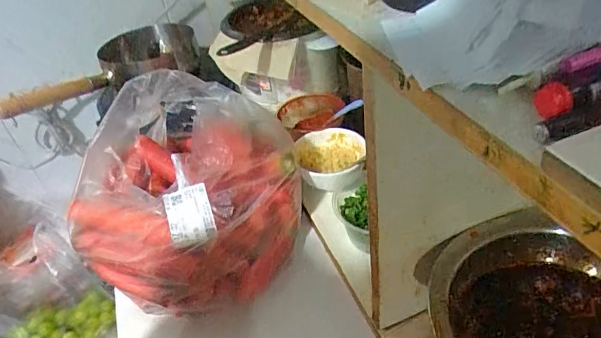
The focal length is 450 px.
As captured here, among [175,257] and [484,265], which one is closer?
[484,265]

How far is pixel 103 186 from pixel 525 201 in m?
0.499

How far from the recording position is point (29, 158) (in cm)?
99.6

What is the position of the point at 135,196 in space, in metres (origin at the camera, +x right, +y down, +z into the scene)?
(-0.210, 0.035, 0.572)

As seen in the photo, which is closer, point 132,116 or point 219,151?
point 219,151

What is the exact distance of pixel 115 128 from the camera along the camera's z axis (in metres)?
0.669

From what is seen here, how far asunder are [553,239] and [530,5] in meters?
0.293

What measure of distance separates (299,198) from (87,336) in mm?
698

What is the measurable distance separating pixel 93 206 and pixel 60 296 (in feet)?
1.790

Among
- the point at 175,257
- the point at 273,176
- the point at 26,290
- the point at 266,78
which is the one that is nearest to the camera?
the point at 175,257

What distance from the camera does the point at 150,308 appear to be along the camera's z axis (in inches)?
20.64

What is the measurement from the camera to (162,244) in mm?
487

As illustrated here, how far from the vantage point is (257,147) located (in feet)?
1.915

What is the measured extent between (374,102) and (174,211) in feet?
0.953

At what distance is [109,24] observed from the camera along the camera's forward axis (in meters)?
0.879

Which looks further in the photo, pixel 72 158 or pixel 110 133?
pixel 72 158

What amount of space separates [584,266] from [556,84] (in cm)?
29.5

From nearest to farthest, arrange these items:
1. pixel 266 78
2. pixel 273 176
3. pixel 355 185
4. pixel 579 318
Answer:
1. pixel 579 318
2. pixel 273 176
3. pixel 355 185
4. pixel 266 78

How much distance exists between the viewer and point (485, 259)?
0.426 meters

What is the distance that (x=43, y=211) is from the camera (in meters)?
1.057

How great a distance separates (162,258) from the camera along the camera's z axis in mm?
483

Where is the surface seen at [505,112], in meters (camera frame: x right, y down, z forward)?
(0.095, -0.026, 0.208)

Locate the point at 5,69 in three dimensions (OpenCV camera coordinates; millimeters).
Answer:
(-585, -199, 890)
